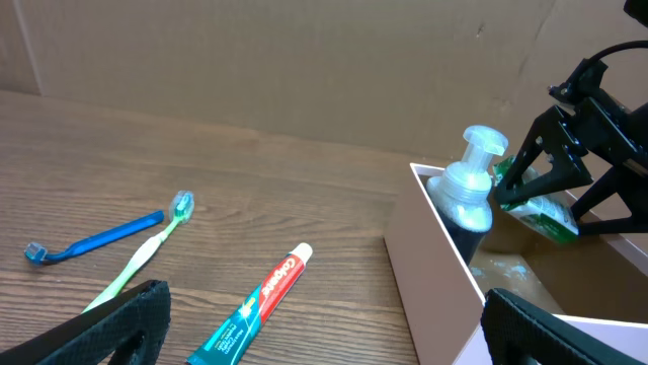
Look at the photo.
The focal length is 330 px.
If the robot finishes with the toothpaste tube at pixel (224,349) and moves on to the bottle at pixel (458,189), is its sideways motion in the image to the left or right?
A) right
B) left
A

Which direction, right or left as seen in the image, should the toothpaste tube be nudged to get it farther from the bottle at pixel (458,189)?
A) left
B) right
A

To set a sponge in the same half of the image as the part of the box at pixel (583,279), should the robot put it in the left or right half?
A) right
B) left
A

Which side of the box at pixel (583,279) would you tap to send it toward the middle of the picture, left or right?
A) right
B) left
A

